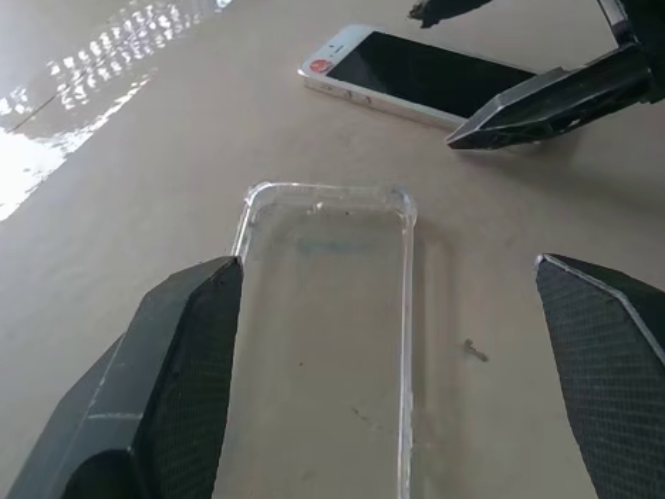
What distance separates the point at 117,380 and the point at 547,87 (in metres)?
0.18

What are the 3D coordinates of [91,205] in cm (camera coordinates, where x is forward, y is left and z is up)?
(20.5, 8.8, 1.6)

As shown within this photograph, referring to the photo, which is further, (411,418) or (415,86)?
(415,86)

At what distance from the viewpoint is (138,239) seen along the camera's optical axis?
7.61 inches

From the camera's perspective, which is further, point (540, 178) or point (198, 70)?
point (198, 70)

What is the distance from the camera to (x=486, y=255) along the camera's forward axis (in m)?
0.19

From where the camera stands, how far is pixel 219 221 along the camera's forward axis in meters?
0.20

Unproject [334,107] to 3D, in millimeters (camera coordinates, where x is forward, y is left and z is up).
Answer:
(245, -1, 62)

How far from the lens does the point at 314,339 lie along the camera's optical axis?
166 millimetres

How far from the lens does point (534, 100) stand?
201 mm

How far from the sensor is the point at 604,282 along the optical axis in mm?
82

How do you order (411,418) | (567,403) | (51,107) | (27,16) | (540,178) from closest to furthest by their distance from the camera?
1. (567,403)
2. (411,418)
3. (540,178)
4. (51,107)
5. (27,16)

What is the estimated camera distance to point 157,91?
254 mm

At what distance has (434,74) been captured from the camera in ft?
0.84

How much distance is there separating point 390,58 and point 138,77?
119 mm

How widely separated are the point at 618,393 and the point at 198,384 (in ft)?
0.19

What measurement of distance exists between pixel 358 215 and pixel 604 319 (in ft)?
0.41
